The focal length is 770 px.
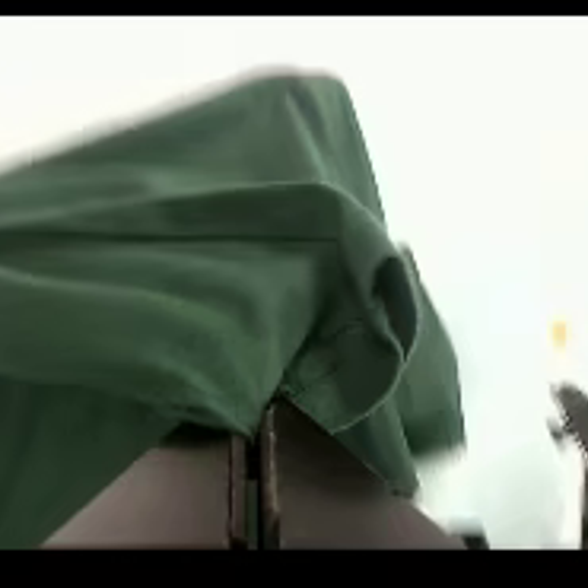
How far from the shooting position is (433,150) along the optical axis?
0.621 m

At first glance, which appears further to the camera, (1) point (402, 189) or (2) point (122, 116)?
(1) point (402, 189)

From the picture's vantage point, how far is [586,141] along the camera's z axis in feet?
2.596

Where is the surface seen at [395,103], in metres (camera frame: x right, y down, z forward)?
(0.079, -0.149, 0.599)

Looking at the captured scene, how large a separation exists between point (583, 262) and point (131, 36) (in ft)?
1.624

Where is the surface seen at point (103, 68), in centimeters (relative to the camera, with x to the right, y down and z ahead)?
(-10.8, -12.9, 43.1)

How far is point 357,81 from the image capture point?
57.3 cm

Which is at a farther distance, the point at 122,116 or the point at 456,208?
the point at 456,208

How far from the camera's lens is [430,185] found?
610 millimetres

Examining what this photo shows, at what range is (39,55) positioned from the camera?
40.8cm

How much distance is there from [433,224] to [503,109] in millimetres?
167

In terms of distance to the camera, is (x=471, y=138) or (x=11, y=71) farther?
(x=471, y=138)

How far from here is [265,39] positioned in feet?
1.710

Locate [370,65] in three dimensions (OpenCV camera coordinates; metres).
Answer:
(0.058, -0.175, 0.587)

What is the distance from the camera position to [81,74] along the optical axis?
421 mm

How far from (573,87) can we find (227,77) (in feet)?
1.482

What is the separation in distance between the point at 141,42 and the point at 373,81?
0.202 m

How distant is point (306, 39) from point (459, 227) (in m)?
0.196

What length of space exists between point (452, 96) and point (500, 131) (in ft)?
0.219

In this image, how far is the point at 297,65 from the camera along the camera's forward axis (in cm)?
53.5

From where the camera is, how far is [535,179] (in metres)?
0.715
